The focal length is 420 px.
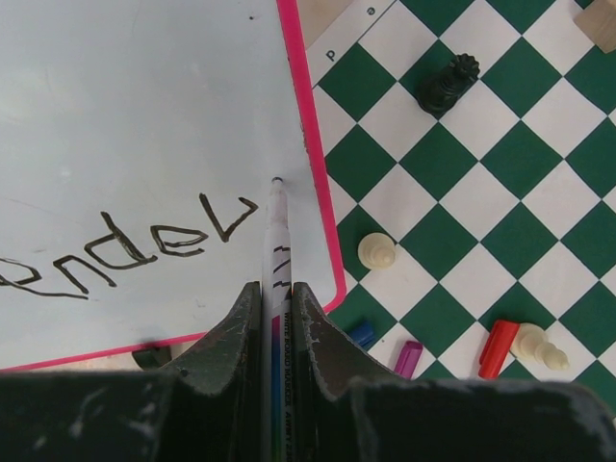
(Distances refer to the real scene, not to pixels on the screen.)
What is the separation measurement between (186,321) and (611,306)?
0.274 m

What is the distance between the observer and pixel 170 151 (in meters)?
0.157

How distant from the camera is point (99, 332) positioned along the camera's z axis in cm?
24.6

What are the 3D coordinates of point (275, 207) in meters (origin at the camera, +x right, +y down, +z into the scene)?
(-0.013, -0.009, 0.160)

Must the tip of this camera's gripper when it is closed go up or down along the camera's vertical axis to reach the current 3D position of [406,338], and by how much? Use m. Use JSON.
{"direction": "down", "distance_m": 0.051}

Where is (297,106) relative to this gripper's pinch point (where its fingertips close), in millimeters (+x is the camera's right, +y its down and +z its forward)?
(6, -66, 1)

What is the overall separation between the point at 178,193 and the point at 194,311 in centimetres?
9.2

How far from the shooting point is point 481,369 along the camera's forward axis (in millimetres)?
274

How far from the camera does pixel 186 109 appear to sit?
145 millimetres

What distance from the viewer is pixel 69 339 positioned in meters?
0.247

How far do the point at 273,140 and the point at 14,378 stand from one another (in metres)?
0.136

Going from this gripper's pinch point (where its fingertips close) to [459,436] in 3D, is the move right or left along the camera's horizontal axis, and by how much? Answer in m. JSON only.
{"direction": "right", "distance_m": 0.021}

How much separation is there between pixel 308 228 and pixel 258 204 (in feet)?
0.101

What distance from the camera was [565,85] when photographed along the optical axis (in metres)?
0.271

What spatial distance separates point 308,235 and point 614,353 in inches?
9.02

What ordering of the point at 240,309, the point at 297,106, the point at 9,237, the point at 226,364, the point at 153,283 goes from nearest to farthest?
the point at 226,364 → the point at 240,309 → the point at 297,106 → the point at 9,237 → the point at 153,283

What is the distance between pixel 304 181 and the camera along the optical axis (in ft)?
0.582

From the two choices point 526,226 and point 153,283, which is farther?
point 526,226

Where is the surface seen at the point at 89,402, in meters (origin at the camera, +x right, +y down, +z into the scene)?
(-0.017, 0.013, 0.031)

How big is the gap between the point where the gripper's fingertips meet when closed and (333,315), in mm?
140

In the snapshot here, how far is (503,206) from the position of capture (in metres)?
0.276

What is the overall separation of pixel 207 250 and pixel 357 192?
0.117m

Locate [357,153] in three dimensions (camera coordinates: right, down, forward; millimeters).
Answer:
(32, -51, 277)

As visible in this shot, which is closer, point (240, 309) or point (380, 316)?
point (240, 309)

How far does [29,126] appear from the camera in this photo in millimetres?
141

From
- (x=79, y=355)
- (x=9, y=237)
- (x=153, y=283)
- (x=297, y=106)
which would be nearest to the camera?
(x=297, y=106)

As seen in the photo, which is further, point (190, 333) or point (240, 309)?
point (190, 333)
